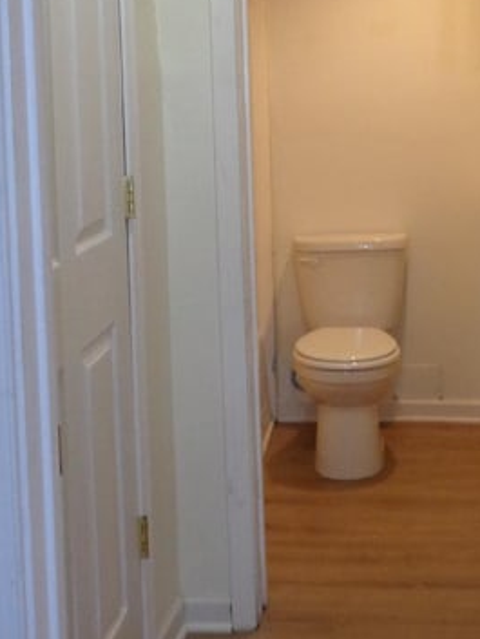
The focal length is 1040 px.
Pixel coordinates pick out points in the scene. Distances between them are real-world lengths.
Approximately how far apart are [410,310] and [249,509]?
5.63 ft

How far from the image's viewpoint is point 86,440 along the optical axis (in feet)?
6.75

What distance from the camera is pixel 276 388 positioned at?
14.3 ft

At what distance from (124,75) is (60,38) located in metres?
0.40

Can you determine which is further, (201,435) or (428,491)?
(428,491)

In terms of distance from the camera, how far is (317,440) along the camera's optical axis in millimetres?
3900

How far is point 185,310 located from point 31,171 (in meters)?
1.58

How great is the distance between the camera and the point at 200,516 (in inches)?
108

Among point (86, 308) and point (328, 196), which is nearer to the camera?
point (86, 308)

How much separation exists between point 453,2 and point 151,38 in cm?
195

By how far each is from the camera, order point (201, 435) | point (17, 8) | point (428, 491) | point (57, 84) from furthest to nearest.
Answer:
point (428, 491) → point (201, 435) → point (57, 84) → point (17, 8)

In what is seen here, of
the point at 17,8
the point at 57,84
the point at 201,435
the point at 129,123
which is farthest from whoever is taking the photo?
the point at 201,435

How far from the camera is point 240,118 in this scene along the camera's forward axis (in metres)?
2.54

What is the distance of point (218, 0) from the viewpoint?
2449 mm

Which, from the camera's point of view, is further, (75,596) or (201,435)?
(201,435)

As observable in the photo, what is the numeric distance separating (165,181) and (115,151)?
0.38 metres

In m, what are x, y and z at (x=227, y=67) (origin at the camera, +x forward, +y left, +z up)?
(2.49, 0.03, 0.61)

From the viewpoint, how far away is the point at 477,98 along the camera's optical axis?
4025 mm

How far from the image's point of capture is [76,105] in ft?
6.35

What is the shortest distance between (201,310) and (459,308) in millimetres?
1847

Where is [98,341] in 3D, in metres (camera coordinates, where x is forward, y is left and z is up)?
(2.13, 0.28, -0.04)

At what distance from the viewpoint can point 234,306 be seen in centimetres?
260

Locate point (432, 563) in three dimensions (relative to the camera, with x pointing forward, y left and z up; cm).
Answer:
(308, -55, -69)
